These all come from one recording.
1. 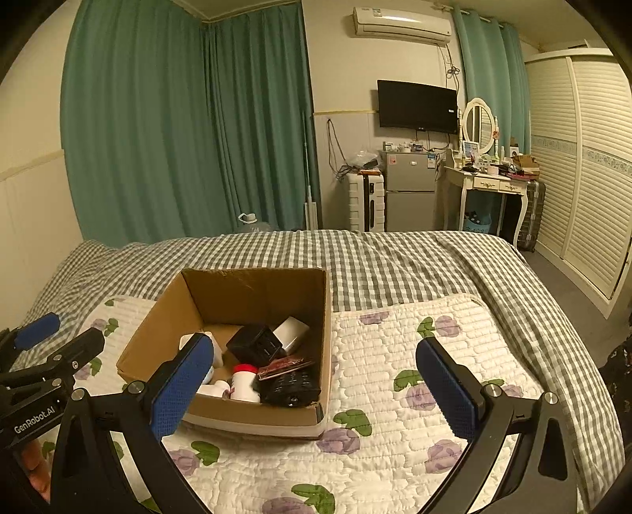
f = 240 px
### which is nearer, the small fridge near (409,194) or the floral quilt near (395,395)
The floral quilt is closest.

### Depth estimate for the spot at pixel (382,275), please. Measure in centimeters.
Roughly 43.5 cm from the viewpoint.

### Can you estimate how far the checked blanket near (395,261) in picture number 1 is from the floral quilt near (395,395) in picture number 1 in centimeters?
Around 29.3 cm.

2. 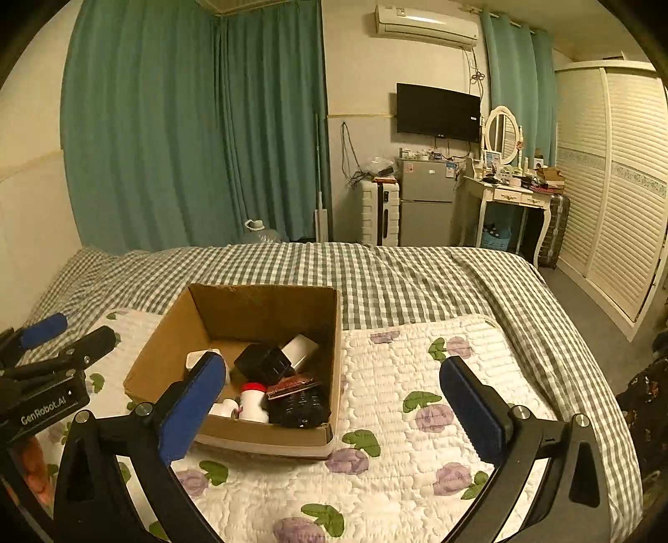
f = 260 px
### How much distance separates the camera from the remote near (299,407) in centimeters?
18.6 cm or so.

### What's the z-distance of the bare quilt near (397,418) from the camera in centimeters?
It's 26.6 cm away.

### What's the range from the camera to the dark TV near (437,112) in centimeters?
Maybe 161.6 cm.

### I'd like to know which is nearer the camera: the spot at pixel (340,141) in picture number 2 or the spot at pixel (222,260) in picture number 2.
Looks like the spot at pixel (222,260) in picture number 2.

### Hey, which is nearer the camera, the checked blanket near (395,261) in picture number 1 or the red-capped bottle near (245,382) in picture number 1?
The red-capped bottle is closest.

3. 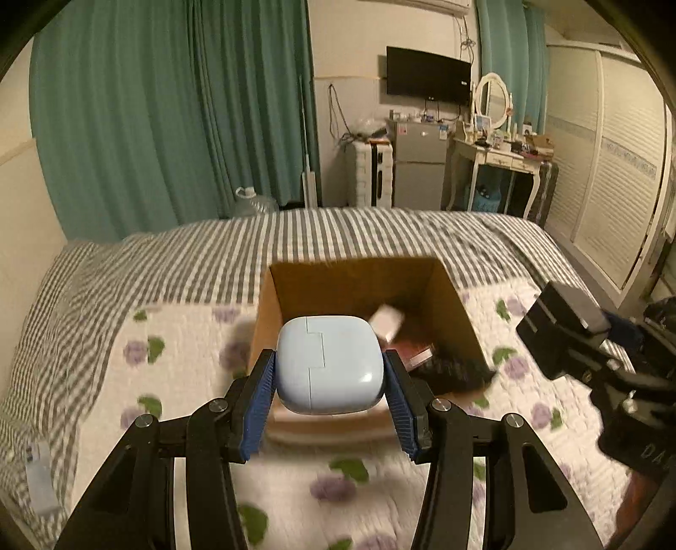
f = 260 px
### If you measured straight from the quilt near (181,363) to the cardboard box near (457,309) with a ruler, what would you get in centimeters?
35.3 cm or so.

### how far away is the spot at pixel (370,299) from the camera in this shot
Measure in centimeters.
35.6 cm, roughly.

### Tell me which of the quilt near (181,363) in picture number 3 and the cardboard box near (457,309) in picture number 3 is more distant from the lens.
The quilt is further away.

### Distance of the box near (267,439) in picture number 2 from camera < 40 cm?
yes

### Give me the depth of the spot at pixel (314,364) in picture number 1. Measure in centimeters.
25.4 cm or so.

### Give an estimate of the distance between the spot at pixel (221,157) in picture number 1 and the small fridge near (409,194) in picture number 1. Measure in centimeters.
approx 169.9 cm

